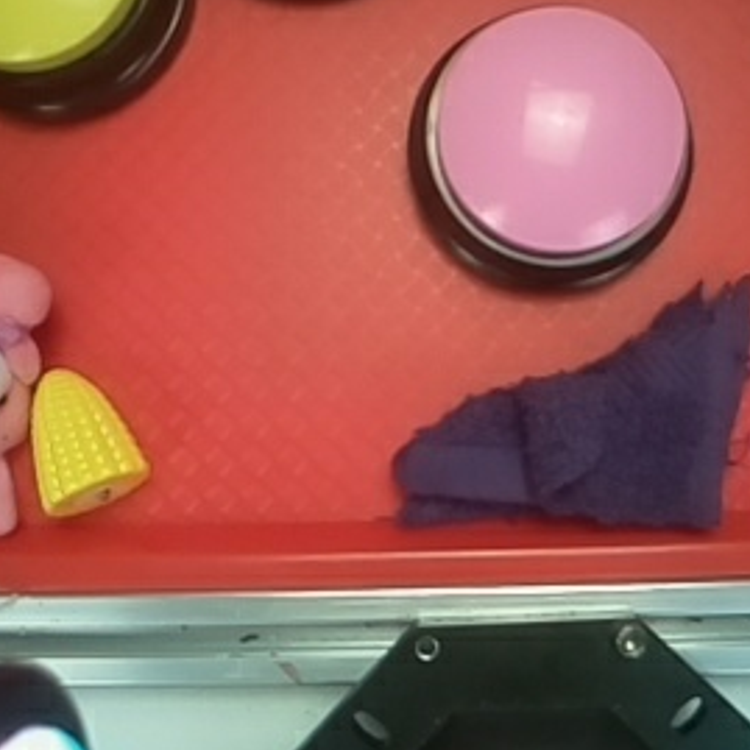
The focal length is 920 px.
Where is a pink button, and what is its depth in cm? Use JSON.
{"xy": [556, 132], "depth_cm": 26.5}
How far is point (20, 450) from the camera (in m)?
0.287
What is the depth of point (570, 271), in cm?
27.5
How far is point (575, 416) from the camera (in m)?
0.262
